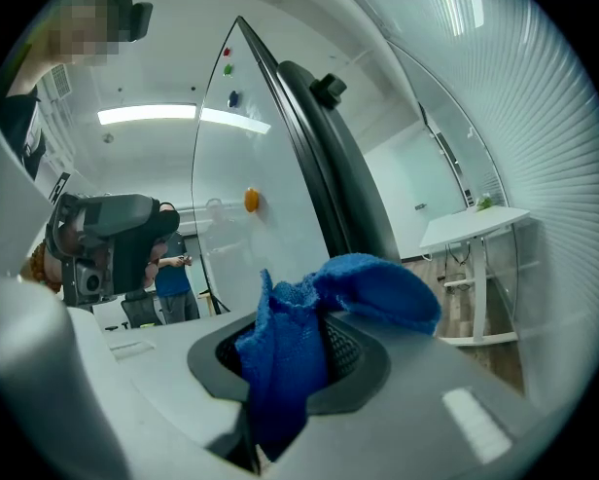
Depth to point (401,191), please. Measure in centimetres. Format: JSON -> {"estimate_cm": 237.1}
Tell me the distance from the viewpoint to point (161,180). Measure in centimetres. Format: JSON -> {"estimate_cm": 200.2}
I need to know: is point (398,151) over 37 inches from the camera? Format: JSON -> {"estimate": true}
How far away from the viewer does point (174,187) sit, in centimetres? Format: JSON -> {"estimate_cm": 216.5}
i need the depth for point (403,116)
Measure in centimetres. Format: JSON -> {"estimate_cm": 193.5}
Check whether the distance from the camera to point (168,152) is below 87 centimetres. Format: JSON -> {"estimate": false}
